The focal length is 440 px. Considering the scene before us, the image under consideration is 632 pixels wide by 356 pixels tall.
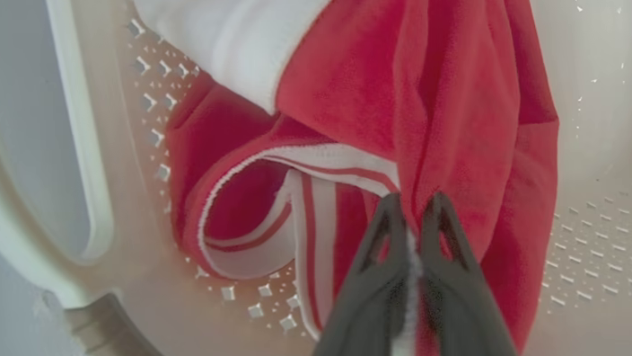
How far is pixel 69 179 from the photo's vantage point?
0.276 m

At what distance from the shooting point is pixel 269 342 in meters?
0.183

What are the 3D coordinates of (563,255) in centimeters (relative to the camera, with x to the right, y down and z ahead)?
(12.1, 4.0, 20.0)

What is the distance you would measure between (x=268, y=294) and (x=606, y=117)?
20.3 centimetres

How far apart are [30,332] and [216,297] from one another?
0.166m

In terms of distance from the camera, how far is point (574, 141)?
9.13 inches

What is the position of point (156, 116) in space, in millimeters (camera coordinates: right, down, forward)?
(-60, -24, 183)

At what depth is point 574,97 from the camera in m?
0.224

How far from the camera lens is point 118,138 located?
173mm

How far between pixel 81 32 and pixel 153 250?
81 millimetres

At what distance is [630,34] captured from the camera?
0.204 metres

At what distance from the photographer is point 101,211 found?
165 millimetres

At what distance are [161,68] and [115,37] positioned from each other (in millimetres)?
19

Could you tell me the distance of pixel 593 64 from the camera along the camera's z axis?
0.710 ft

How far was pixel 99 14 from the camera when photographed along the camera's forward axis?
161 mm

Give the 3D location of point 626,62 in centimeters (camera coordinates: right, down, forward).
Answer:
(17.2, -6.3, 21.0)
